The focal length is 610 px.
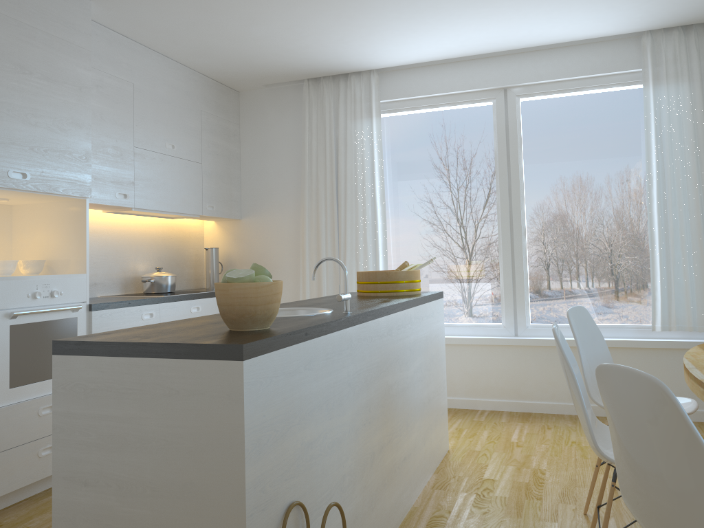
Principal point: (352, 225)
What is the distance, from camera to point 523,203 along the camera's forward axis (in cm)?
466

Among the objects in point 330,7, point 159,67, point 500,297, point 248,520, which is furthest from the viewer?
point 500,297

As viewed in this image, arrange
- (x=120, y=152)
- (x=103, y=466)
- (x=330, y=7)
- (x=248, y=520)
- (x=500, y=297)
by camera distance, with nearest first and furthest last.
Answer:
1. (x=248, y=520)
2. (x=103, y=466)
3. (x=330, y=7)
4. (x=120, y=152)
5. (x=500, y=297)

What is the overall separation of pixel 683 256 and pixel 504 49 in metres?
1.93

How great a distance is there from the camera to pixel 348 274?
4.91 m

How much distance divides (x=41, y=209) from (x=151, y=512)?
2543 mm

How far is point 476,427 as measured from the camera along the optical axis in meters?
4.12

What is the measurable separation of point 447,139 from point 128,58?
245 cm

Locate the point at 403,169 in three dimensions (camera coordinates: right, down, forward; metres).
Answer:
(0.42, -0.46, 5.02)

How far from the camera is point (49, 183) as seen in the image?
126 inches

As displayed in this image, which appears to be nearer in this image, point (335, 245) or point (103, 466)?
point (103, 466)

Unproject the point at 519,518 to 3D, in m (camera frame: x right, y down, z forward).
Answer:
(0.73, 1.29, 2.67)

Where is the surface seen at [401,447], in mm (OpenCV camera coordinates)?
(223, 991, 2721)

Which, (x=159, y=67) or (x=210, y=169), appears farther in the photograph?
(x=210, y=169)

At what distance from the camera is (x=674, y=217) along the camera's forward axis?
4139 mm

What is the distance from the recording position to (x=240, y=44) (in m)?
4.30

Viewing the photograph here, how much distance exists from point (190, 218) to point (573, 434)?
348 centimetres

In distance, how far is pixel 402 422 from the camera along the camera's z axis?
9.02ft

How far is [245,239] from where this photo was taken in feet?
17.7

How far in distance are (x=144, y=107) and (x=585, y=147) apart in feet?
10.5

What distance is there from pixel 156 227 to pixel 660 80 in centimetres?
394

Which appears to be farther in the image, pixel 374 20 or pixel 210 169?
pixel 210 169

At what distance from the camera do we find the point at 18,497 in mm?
3028
